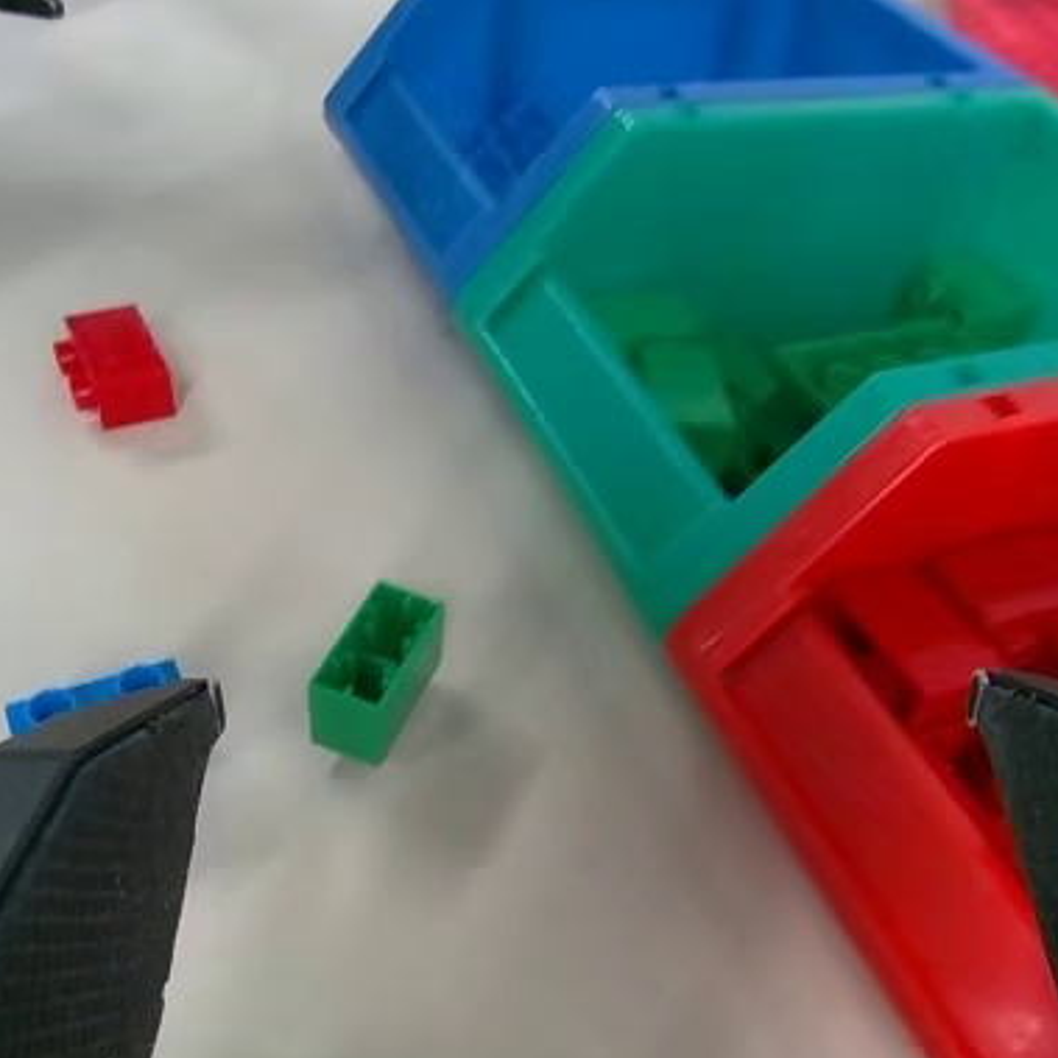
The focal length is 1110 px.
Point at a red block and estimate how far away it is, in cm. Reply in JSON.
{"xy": [110, 364], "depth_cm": 27.7}
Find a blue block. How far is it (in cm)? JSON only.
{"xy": [484, 85], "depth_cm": 35.2}
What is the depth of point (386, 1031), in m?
0.195
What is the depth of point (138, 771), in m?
0.083
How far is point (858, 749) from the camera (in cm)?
19.9
